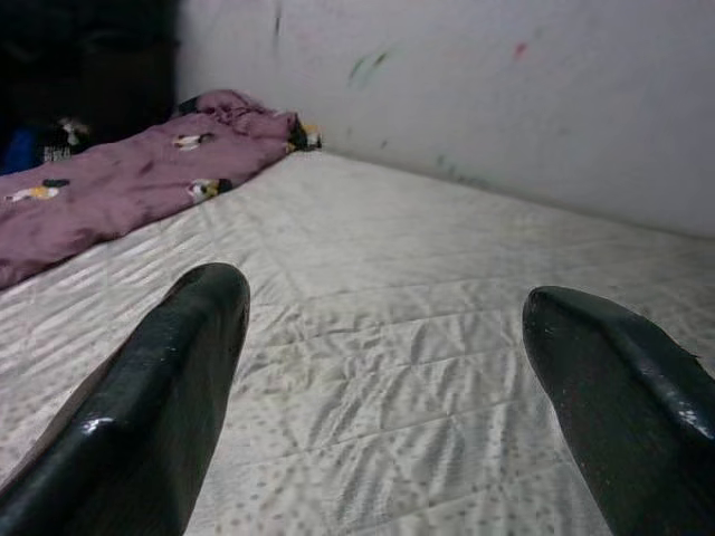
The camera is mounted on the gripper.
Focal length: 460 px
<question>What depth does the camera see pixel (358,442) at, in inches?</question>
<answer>20.6 inches or so.</answer>
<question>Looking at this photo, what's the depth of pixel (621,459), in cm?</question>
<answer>Depth: 6.9 centimeters.</answer>
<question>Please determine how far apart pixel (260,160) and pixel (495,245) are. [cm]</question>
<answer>Best guess: 67.8 centimeters.</answer>
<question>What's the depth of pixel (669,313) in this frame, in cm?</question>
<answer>The depth is 86.3 centimeters.</answer>
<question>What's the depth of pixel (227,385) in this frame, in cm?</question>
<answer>The depth is 9.2 centimeters.</answer>
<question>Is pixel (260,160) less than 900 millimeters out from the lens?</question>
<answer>Nope.</answer>
